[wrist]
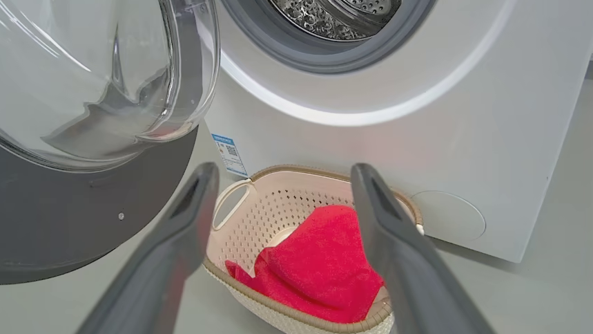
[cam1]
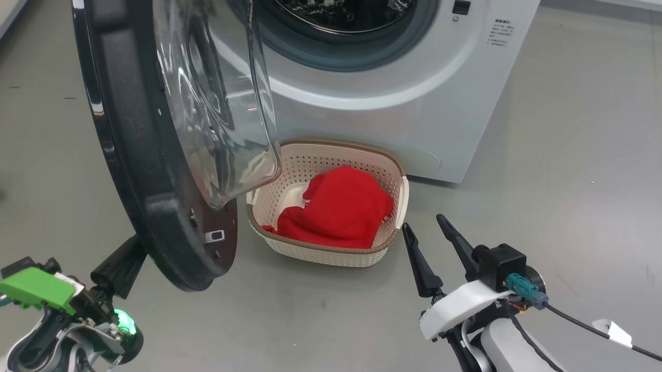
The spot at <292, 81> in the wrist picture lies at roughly 52.9 centimetres from the camera.
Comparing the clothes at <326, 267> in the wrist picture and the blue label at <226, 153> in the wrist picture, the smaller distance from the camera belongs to the clothes.
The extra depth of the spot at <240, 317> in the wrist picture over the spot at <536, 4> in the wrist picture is 22.5 centimetres.
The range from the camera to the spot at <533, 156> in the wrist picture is 39.8 centimetres.
